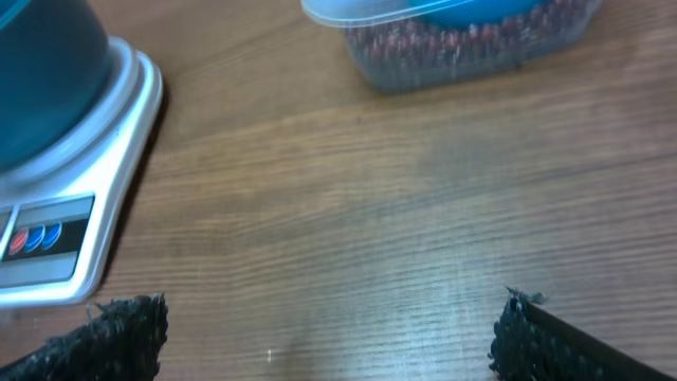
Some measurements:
**Question:** What about the white scale at (61, 192), within 30 centimetres of the jaw tips?
**Answer:** Yes

